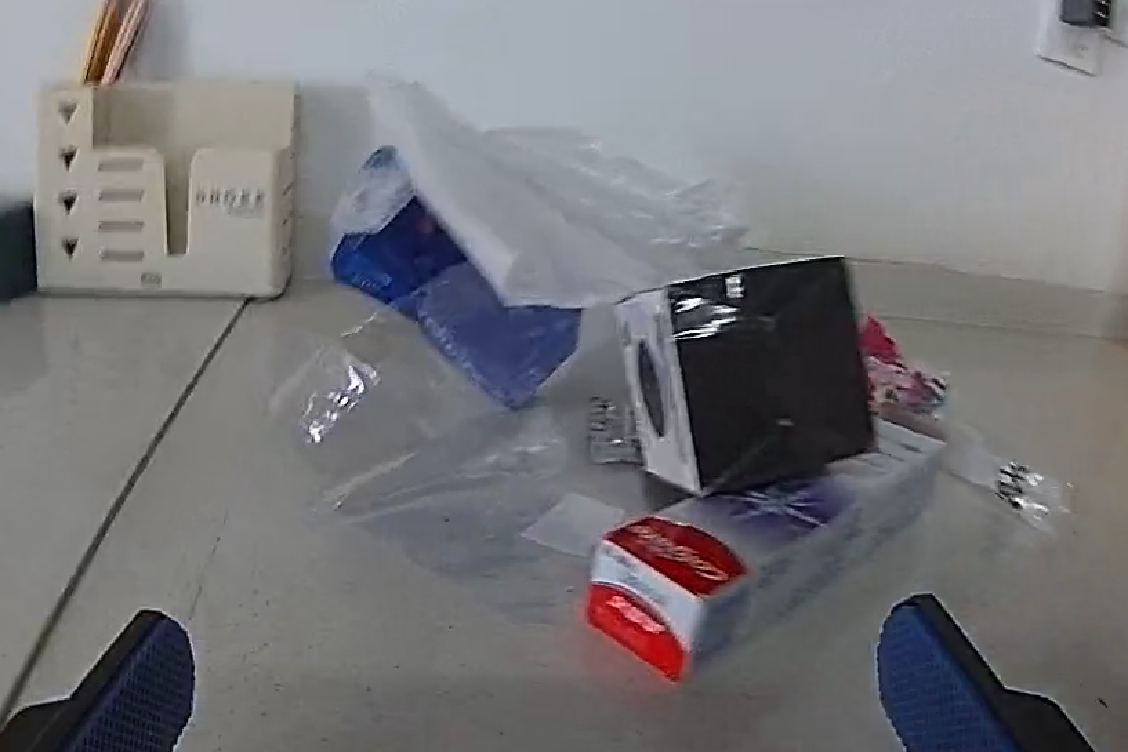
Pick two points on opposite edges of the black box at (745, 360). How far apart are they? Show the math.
True size: about 8.3 cm
Edges: (727, 273), (770, 481)
Size in the image = sqrt((770 - 727)^2 + (481 - 273)^2) = 212 px
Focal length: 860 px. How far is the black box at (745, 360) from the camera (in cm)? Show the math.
Distance from the camera = focal length * true size / size in the image = 860 * 8.3 / 212 = 33.7 cm
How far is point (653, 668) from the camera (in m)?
0.289
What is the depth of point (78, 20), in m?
0.629
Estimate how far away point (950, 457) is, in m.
0.458
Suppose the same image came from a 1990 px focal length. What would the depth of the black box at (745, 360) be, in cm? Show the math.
Distance from the camera = focal length * true size / size in the image = 1990 * 8.3 / 212 = 77.9 cm
